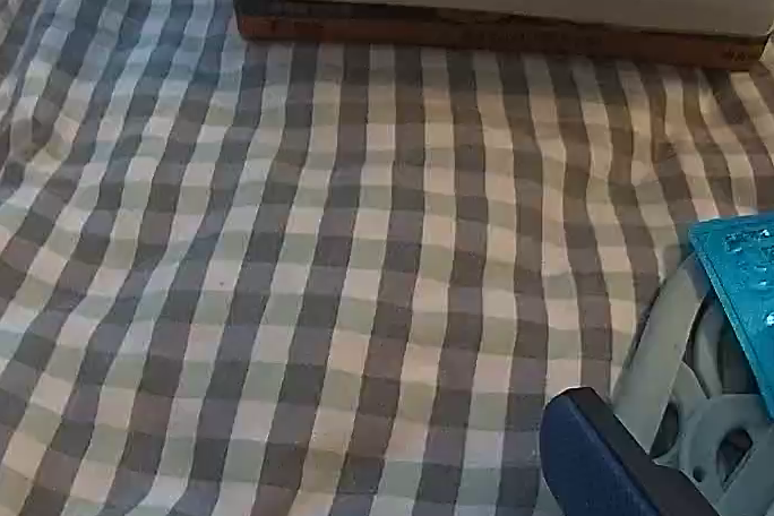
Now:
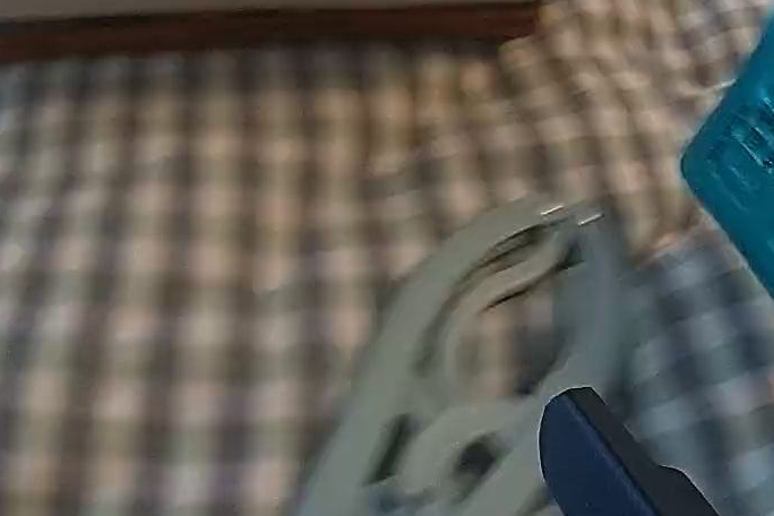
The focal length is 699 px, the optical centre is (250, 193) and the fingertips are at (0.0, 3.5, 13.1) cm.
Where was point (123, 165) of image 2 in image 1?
[402, 147]
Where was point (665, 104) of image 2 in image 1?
out of view
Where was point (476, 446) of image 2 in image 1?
[735, 433]
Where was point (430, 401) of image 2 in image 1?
[695, 391]
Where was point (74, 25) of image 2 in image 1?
[346, 10]
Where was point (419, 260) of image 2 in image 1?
[673, 265]
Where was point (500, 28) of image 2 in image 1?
[729, 61]
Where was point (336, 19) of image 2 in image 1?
[589, 35]
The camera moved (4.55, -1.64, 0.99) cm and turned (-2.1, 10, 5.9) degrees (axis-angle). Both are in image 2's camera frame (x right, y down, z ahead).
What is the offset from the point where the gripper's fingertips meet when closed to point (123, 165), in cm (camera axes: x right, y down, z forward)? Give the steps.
In image 1: (402, 147)
Lens distortion: small
Corrected for the turn = (402, 147) rotated by (2.1, -10, -5.9) degrees = (271, 114)
Parallax in x = 271 - 123 = 148 px
Pixels from centre = 271 - 250 = 21 px
Depth = (focal length * move right - pixels from centre * move ahead) / parallax = (699 * 4.55 - 21 * 0.99) / 148 = (3180.45 - 20.79) / 148 = 3159.66 / 148 = 21.3 cm
Right of the camera = (x - centre x) * depth / focal length = (123 - 250) * 21.3 / 699 = -3.9 cm
Down from the camera = (y - centre y) * depth / focal length = (165 - 193) * 21.3 / 699 = -0.9 cm
From the fingertips = (right, down, depth) - fingertips = (-3.9, -0.9, 21.3) - (0.0, 3.5, 13.1) = (-3.9, -4.4, 8.2) cm
Between the fingers? no
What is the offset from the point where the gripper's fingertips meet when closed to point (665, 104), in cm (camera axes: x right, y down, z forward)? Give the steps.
In image 1: out of view, so can't triangulate
Depth by eye ~ 21.2 cm
Right of the camera ~ 14.5 cm
Down from the camera ~ -3.1 cm
From the fingertips = (right, down, depth) - fingertips = (14.5, -3.1, 21.2) - (0.0, 3.5, 13.1) = (14.5, -6.6, 8.1) cm
Between the fingers? no
